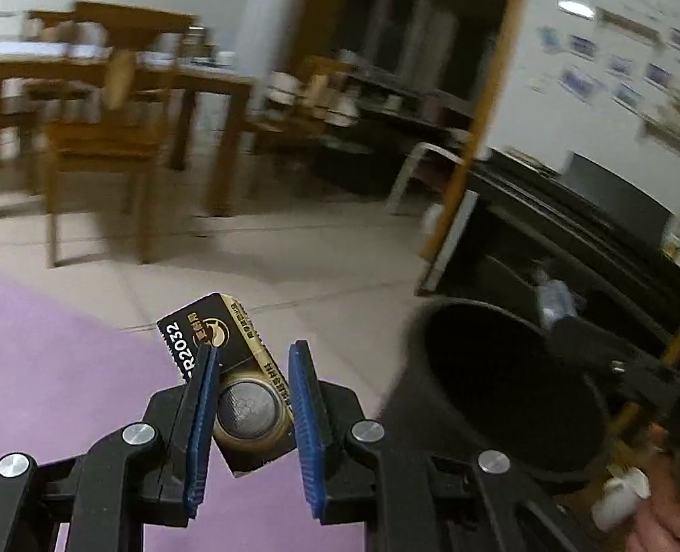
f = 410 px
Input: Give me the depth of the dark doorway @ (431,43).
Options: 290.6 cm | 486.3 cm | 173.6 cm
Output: 486.3 cm
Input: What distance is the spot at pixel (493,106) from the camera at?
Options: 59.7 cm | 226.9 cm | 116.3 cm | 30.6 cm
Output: 226.9 cm
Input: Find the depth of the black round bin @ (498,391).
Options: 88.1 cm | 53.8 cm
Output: 53.8 cm
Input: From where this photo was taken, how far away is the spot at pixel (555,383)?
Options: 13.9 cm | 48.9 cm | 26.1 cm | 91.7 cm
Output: 48.9 cm
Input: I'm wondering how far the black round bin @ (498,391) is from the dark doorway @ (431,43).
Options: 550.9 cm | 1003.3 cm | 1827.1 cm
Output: 550.9 cm
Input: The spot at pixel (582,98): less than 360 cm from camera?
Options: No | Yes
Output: Yes
